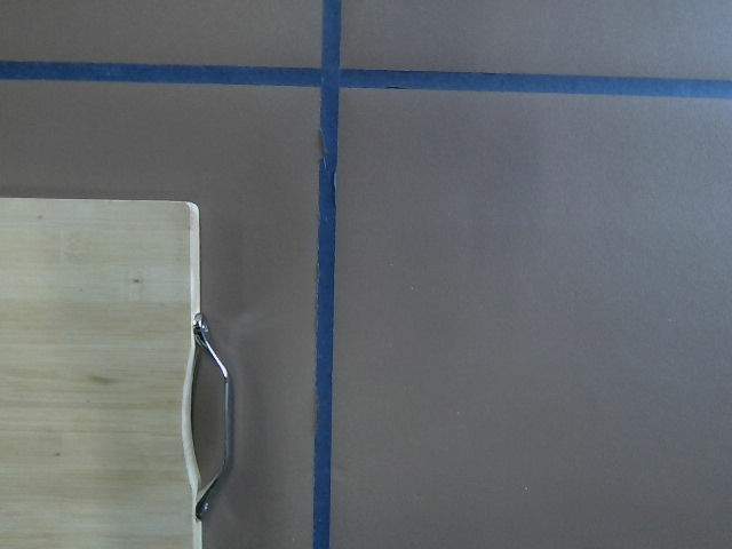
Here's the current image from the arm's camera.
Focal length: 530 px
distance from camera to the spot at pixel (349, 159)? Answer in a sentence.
Relative to the camera, the spot at pixel (349, 159) sits at a depth of 30.3 centimetres.
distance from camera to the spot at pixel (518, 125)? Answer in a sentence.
Relative to the camera, the spot at pixel (518, 125) sits at a depth of 30.5 centimetres.
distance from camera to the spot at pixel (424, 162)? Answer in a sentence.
Relative to the camera, the spot at pixel (424, 162) sits at a depth of 30.4 centimetres.
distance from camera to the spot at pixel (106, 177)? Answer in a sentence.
Relative to the camera, the spot at pixel (106, 177) sits at a depth of 29.8 centimetres.
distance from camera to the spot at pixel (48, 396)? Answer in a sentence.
Relative to the camera, the spot at pixel (48, 396) sits at a depth of 29.3 centimetres.
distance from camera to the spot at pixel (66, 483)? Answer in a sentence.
Relative to the camera, the spot at pixel (66, 483) sits at a depth of 29.7 centimetres.
